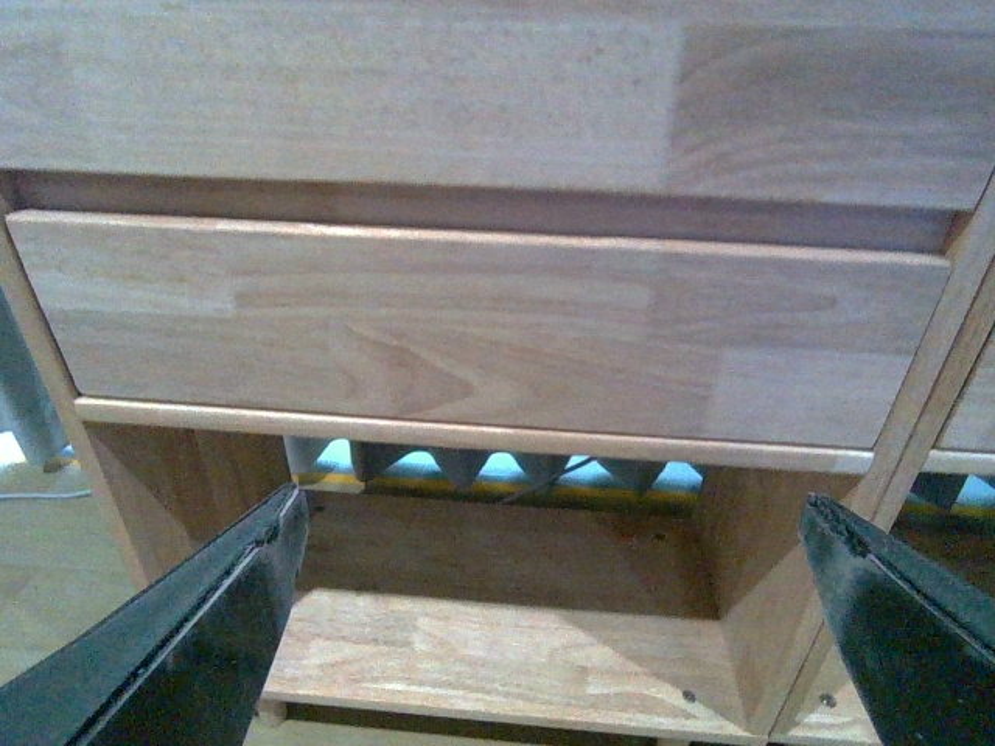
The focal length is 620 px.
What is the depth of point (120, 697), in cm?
6.0
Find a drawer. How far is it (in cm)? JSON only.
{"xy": [468, 327], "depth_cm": 37.9}
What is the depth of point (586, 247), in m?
0.345
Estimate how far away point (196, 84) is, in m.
0.314
